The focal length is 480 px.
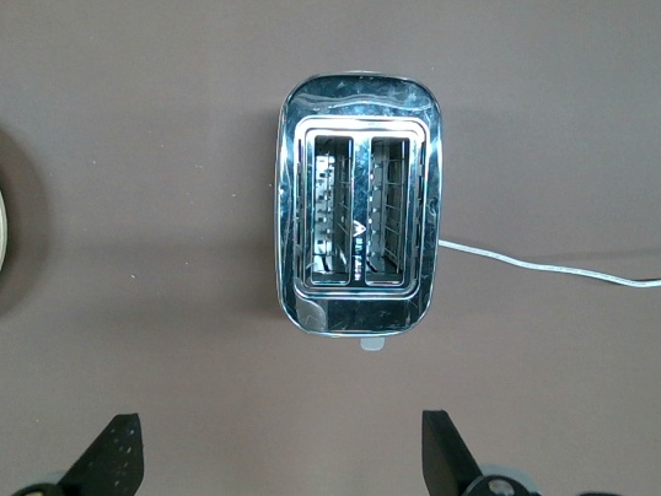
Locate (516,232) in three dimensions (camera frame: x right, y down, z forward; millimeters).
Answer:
(249, -21, 646)

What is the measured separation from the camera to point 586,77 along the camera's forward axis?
620 millimetres

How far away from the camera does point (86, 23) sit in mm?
571

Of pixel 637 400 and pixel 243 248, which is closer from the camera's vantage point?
pixel 243 248

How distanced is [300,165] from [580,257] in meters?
0.44

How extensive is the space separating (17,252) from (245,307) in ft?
1.01

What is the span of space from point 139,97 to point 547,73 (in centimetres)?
52.1

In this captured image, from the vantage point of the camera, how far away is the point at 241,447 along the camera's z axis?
67.0 cm

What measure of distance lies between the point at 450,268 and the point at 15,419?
2.093 ft

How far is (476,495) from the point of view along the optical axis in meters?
0.10

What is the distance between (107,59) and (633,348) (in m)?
0.81

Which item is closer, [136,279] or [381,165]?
[381,165]

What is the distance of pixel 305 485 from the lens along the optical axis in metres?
0.69

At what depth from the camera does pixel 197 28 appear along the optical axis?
581mm

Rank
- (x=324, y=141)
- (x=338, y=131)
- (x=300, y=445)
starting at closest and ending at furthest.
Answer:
(x=338, y=131)
(x=324, y=141)
(x=300, y=445)

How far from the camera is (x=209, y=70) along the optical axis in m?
0.59

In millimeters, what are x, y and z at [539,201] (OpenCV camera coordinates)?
(279, -62, 641)

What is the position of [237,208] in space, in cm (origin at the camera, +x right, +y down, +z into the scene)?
(-12.1, -5.2, 61.8)

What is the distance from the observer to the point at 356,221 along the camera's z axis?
0.45 metres

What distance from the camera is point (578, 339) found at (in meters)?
0.68

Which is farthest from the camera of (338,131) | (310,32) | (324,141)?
(310,32)

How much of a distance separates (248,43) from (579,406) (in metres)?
0.68

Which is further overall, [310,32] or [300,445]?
[300,445]
